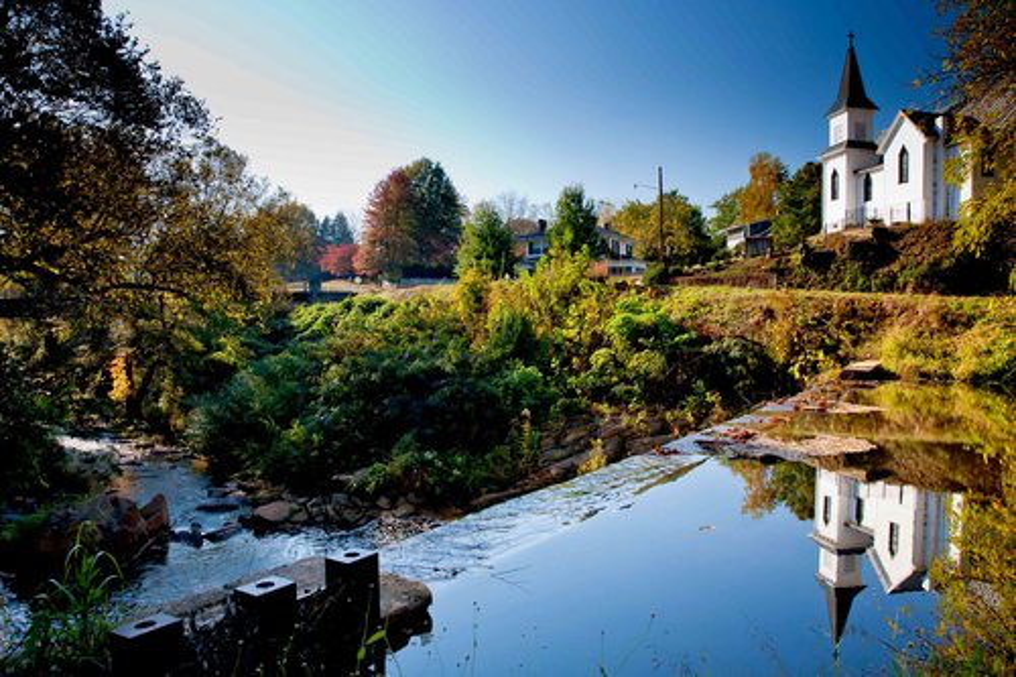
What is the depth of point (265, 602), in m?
2.775
